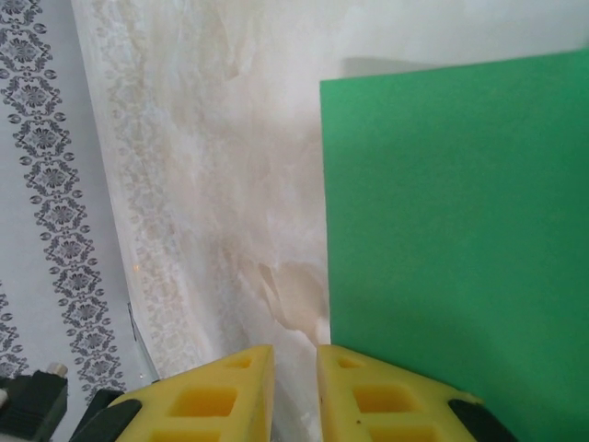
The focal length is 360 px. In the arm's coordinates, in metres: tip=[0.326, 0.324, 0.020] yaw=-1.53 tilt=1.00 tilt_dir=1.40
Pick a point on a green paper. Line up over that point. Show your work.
Green paper: pixel (456, 166)
Spot straight below the gripper: (333, 346)
Offset right in the picture ~ 0.032 m
Offset up in the picture ~ 0.053 m
Picture right, in the arm's axes = (cos(yaw), sin(yaw)) = (cos(-1.53), sin(-1.53)) = (0.041, -0.999)
Picture up, in the arm's axes = (-sin(yaw), cos(yaw)) = (0.999, 0.041)
Move = offset right * picture right + offset up * picture up = 0.032 * (0.041, -0.999) + 0.053 * (0.999, 0.041) = (0.054, -0.030) m
Goal = tip + move = (0.326, 0.324) + (0.054, -0.030) = (0.380, 0.294) m
Distance to move = sqrt(0.054**2 + (-0.030)**2) = 0.062 m
Lined up before moving (within 0.02 m)? 0.062 >= 0.02, so no
